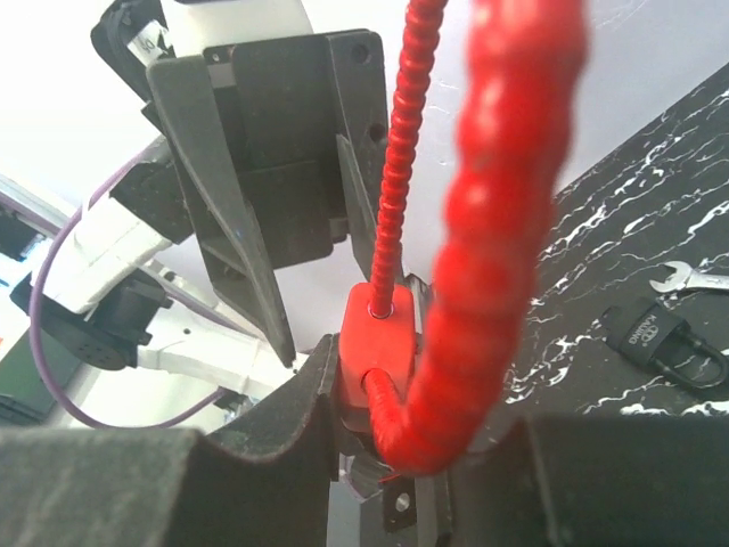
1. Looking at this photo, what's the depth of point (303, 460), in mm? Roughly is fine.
73
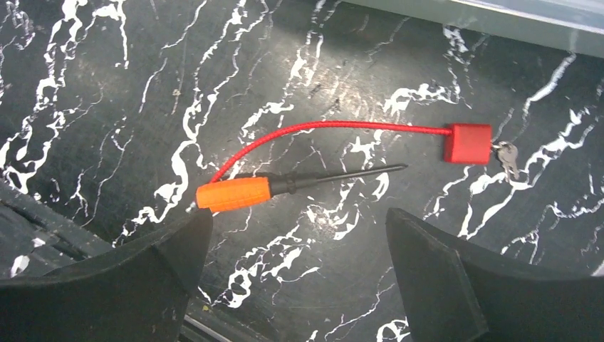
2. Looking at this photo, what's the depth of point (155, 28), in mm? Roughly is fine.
262
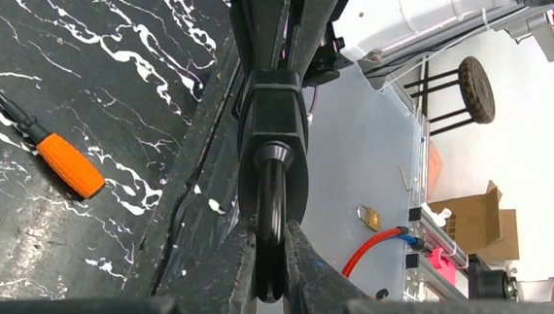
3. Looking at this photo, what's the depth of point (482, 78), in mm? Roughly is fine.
2076
